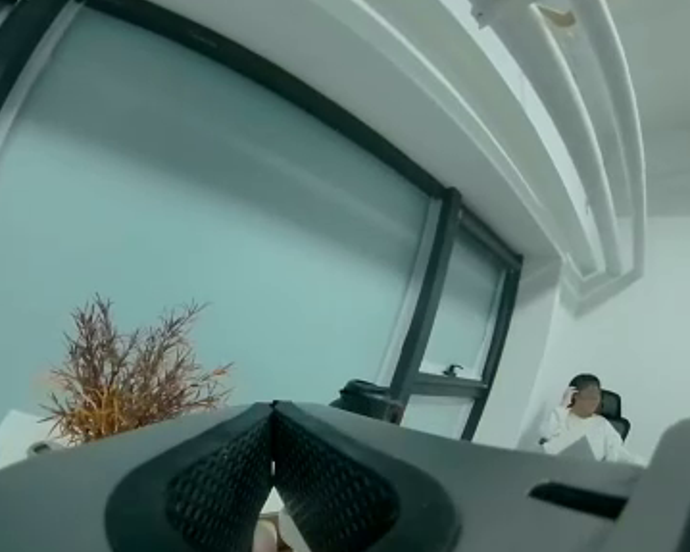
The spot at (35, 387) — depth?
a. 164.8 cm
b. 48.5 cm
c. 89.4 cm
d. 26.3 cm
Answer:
b. 48.5 cm
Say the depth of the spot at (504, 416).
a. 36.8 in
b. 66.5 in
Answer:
b. 66.5 in
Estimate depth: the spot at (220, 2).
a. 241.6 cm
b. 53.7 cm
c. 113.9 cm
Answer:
b. 53.7 cm
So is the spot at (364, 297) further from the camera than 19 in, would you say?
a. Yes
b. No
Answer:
a. Yes
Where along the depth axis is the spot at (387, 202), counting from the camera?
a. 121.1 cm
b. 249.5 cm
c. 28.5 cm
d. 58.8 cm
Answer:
a. 121.1 cm
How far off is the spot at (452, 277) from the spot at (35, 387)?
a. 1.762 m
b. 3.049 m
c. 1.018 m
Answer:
a. 1.762 m
